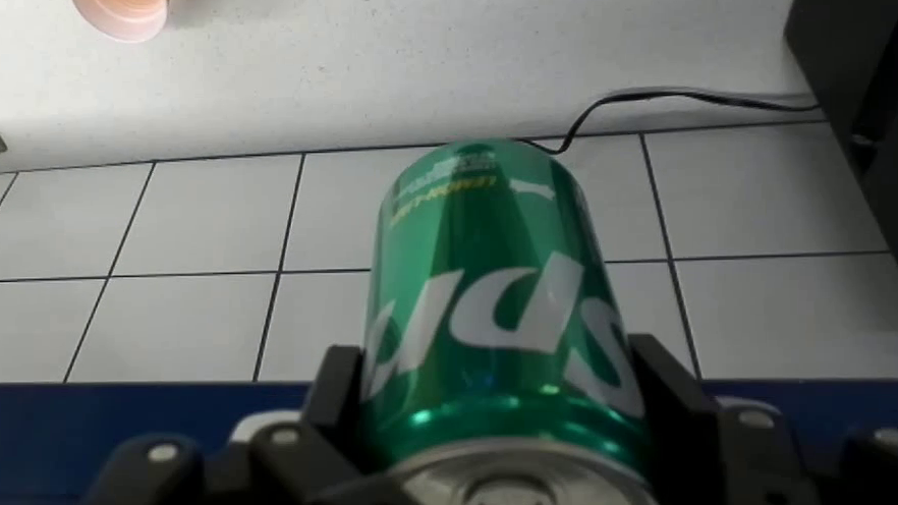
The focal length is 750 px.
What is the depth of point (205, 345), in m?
0.774
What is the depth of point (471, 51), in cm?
81.2
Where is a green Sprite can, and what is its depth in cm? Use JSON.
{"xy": [503, 425], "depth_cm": 12.2}
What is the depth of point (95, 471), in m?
0.282
